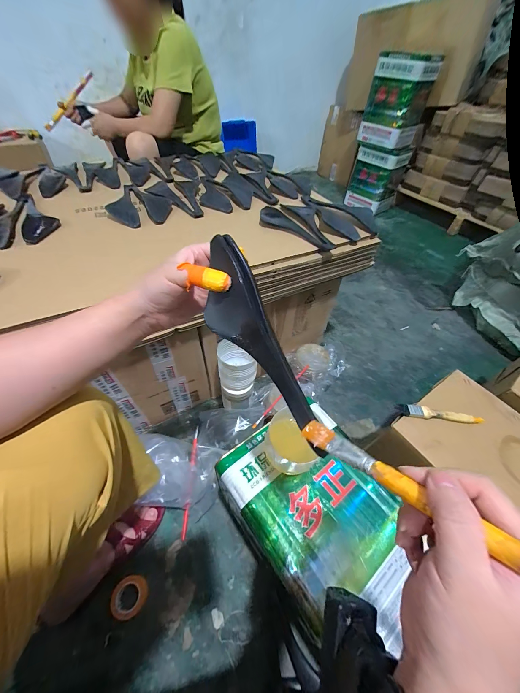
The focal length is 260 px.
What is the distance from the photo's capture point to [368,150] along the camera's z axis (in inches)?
57.63

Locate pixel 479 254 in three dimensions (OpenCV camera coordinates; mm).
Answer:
(794, -334, 943)

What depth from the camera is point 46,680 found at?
428mm

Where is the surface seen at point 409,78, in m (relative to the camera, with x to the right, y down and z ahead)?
(0.672, -1.205, 1.169)

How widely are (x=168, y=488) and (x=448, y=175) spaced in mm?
2009

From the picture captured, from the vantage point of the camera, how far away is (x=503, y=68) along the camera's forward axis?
1.351 m

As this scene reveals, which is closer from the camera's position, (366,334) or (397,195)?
(366,334)

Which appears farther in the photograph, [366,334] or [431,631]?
[366,334]

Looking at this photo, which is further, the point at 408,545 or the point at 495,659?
the point at 408,545

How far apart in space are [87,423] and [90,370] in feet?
0.231

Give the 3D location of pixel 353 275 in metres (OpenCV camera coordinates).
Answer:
(0.455, -0.346, 1.274)

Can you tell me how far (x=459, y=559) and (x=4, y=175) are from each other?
1.050m

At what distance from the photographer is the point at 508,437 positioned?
19.15 inches

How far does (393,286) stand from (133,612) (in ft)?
4.531

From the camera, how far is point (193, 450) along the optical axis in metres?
0.679

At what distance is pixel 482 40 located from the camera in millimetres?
1350

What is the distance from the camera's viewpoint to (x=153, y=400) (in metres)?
0.650

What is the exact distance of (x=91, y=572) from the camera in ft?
1.548

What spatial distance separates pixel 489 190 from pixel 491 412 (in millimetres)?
1446

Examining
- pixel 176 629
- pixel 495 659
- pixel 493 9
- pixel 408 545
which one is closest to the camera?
pixel 495 659

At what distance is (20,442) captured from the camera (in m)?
0.267

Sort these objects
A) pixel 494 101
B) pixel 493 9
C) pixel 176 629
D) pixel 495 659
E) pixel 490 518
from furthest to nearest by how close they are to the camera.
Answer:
pixel 494 101 > pixel 493 9 > pixel 176 629 > pixel 490 518 > pixel 495 659

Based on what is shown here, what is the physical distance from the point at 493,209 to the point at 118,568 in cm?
200.4
